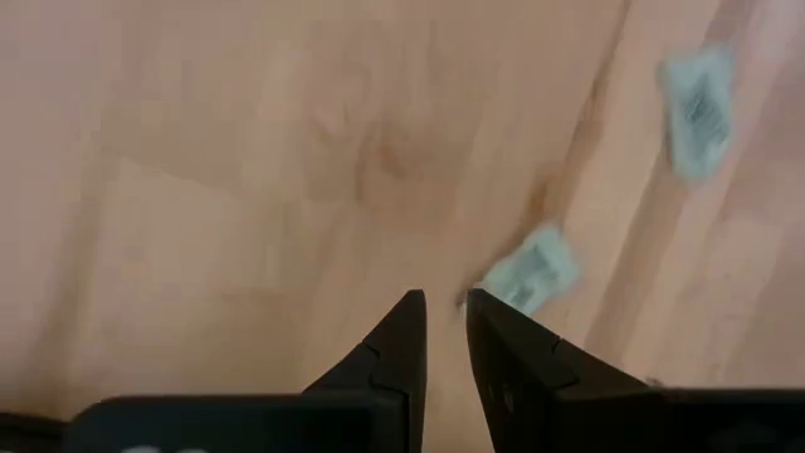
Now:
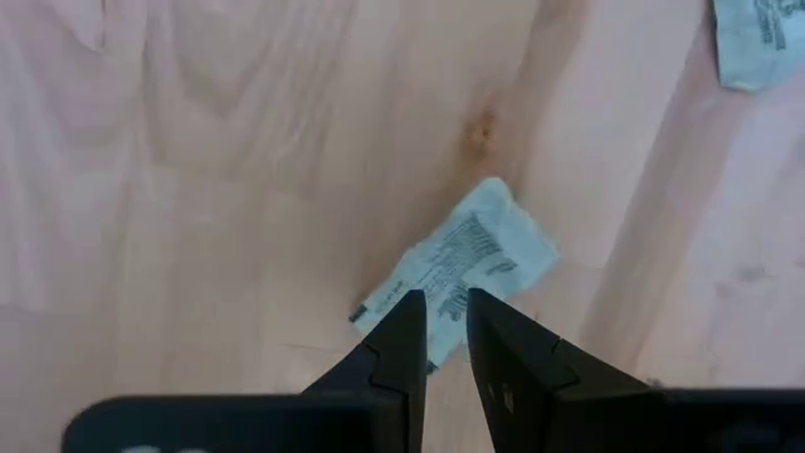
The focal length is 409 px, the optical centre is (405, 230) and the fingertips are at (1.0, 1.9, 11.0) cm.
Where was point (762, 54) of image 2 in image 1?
[696, 157]
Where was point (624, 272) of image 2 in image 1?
[620, 284]
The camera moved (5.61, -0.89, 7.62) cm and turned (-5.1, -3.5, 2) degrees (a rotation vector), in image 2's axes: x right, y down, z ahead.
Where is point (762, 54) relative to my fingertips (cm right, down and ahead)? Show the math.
Match in image 1: (696, 157)
Lens distortion: small
Corrected for the turn = (696, 157) rotated by (5.1, 3.5, -2) degrees = (739, 103)
Disparity in y = 103 - 54 = 49 px
Pixels from centre = 103 - 230 = -127 px
Depth = (focal length * move down - pixels from centre * move ahead) / disparity = (409 * (-0.89) - (-127) * 7.62) / 49 = (-364.01 - (-967.74)) / 49 = 603.73 / 49 = 12.3 cm
Right of the camera: about 10.9 cm
Down from the camera: about -5.4 cm
Offset = (right, down, depth) - fingertips = (10.9, -5.4, 12.3) - (1.0, 1.9, 11.0) = (9.9, -7.3, 1.3) cm
If I closed now, would that point be between the fingertips? no
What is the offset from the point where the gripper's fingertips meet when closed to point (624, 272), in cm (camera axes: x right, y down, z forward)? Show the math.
Match in image 1: (620, 284)
Lens distortion: small
Corrected for the turn = (620, 284) rotated by (5.1, 3.5, -2) degrees = (652, 240)
Disparity in y = 240 - 272 = -32 px
Pixels from centre = 240 - 230 = 10 px
Depth = (focal length * move down - pixels from centre * move ahead) / disparity = (409 * (-0.89) - 10 * 7.62) / (-32) = (-364.01 - 76.2) / (-32) = -440.21 / (-32) = 13.8 cm
Right of the camera = (x - centre x) * depth / focal length = (624 - 405) * 13.8 / 409 = 7.4 cm
Down from the camera = (y - centre y) * depth / focal length = (272 - 230) * 13.8 / 409 = 1.4 cm
Offset = (right, down, depth) - fingertips = (7.4, 1.4, 13.8) - (1.0, 1.9, 11.0) = (6.4, -0.5, 2.8) cm
If I closed now, would that point be between the fingertips? no
